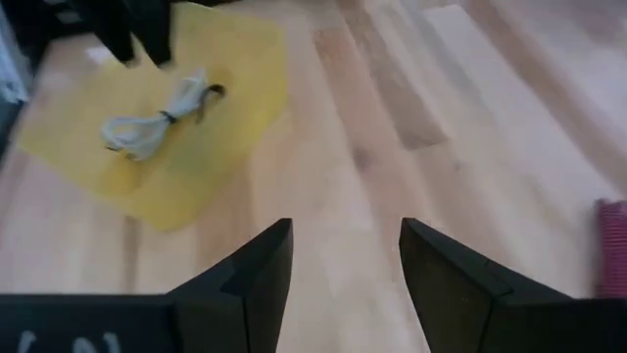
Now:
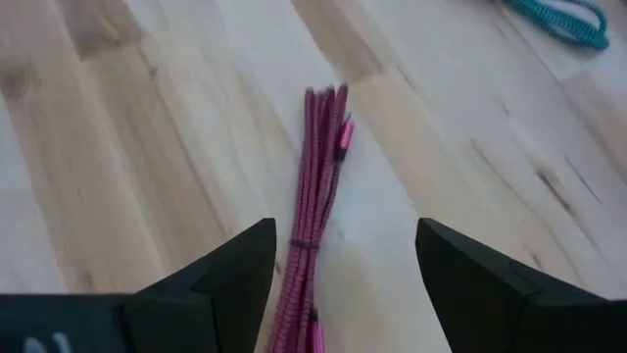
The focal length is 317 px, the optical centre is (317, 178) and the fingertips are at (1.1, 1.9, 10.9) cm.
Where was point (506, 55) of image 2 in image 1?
out of view
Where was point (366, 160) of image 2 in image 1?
out of view
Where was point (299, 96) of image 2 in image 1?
[584, 202]
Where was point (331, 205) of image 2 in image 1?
out of view
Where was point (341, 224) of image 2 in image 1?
out of view
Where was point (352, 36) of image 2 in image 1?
out of view
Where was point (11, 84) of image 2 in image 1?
[358, 160]
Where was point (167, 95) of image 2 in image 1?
[470, 185]
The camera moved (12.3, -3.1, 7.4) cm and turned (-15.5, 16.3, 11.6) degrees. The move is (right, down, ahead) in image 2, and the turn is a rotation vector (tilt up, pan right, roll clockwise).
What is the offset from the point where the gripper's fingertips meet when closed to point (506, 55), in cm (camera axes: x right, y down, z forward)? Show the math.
Match in image 1: out of view, so can't triangulate
Depth ~ 20.1 cm
Right of the camera ~ 12.1 cm
Down from the camera ~ -7.9 cm
Offset = (right, down, depth) - fingertips = (12.1, -7.9, 20.1) - (1.1, 1.9, 10.9) = (11.0, -9.8, 9.2) cm
Between the fingers? no
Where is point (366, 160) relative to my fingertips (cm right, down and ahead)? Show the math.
Match in image 1: out of view, so can't triangulate
Depth ~ 17.4 cm
Right of the camera = (x - centre x) * depth / focal length = (366 - 317) * 17.4 / 317 = 2.7 cm
Down from the camera = (y - centre y) * depth / focal length = (160 - 178) * 17.4 / 317 = -1.0 cm
Offset = (right, down, depth) - fingertips = (2.7, -1.0, 17.4) - (1.1, 1.9, 10.9) = (1.6, -2.9, 6.5) cm
Between the fingers? no
